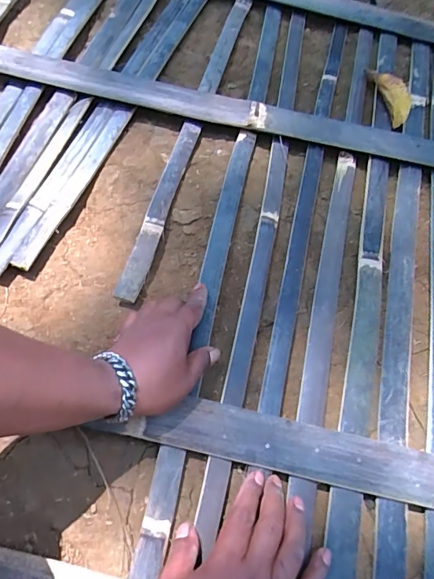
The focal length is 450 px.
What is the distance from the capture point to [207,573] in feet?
1.083

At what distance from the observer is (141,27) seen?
0.686 metres

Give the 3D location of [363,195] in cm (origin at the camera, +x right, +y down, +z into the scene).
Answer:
(19.2, -12.3, 58.4)

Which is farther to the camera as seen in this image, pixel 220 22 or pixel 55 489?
pixel 220 22

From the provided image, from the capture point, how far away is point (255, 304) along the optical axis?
1.609 feet

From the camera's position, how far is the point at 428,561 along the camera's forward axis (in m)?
0.385

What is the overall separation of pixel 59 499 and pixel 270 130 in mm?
491

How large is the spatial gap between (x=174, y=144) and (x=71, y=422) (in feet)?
1.268

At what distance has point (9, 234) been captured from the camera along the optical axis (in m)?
0.512

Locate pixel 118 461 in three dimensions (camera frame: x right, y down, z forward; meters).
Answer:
(-0.092, 0.160, 0.416)

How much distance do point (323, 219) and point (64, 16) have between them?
0.504 metres

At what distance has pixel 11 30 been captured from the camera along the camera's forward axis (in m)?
0.668

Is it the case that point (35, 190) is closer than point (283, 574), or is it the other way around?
point (283, 574)

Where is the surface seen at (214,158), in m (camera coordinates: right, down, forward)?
(-0.004, -0.175, 0.596)

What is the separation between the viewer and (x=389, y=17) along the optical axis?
2.332 ft

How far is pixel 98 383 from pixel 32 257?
235mm

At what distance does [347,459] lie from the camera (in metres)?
0.406

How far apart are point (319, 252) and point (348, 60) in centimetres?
35.4

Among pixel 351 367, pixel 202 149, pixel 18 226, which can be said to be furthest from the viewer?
pixel 202 149

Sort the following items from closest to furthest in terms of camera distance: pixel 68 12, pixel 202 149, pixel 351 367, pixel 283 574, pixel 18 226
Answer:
pixel 283 574, pixel 351 367, pixel 18 226, pixel 202 149, pixel 68 12

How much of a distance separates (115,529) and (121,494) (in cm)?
2.8

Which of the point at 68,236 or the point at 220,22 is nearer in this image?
the point at 68,236

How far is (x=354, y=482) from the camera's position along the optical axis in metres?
0.401
